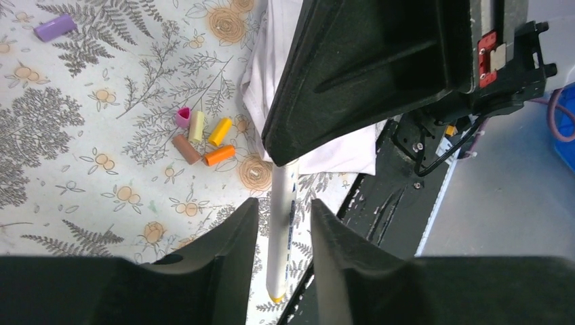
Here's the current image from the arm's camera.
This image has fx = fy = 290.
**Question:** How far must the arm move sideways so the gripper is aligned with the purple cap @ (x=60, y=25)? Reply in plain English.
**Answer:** Relative to the jaws, the side-to-side position of the purple cap @ (x=60, y=25) is 8.0 inches left.

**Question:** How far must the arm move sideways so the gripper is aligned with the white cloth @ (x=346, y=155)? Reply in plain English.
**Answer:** Relative to the jaws, the side-to-side position of the white cloth is 2.7 inches right.

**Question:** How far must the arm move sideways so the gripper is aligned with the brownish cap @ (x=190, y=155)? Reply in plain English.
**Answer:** Relative to the jaws, the side-to-side position of the brownish cap @ (x=190, y=155) is 3.7 inches left.

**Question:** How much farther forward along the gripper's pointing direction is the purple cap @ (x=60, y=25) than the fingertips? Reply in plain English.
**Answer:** Ignoring sideways offset, the purple cap @ (x=60, y=25) is ahead of the fingertips along the gripper's pointing direction by 7.1 inches.

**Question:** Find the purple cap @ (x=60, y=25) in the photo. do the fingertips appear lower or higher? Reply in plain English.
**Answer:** In the photo, the fingertips appear lower than the purple cap @ (x=60, y=25).

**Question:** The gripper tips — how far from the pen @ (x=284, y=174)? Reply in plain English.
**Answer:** From the fingertips, the distance to the pen comes to 0.7 inches.

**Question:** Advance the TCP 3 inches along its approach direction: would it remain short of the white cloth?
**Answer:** Yes.

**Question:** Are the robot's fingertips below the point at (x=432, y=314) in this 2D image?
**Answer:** No.

